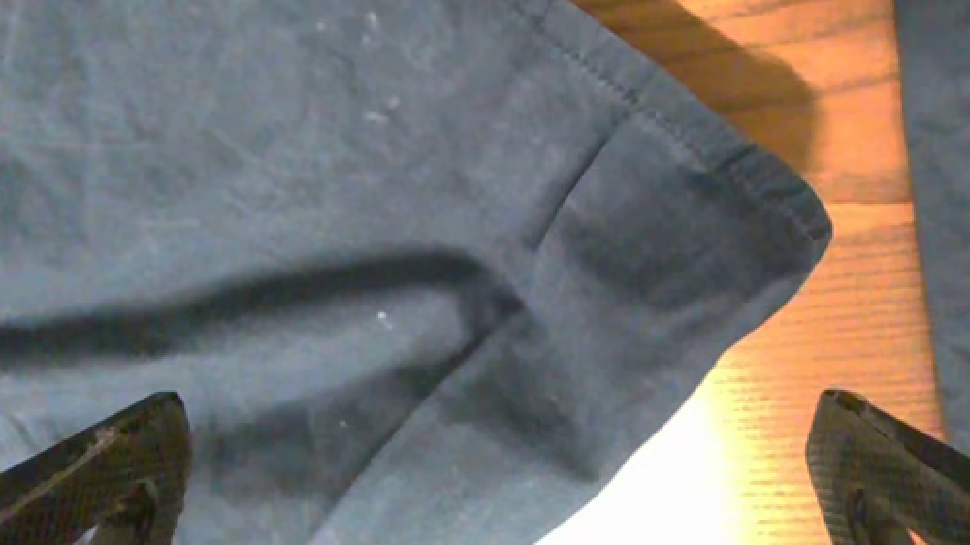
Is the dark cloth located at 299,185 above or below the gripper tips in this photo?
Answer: above
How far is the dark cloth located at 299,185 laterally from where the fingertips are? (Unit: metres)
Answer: 0.066 to the left
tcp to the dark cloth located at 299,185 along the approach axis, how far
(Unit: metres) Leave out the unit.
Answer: 0.123
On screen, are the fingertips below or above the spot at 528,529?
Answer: above
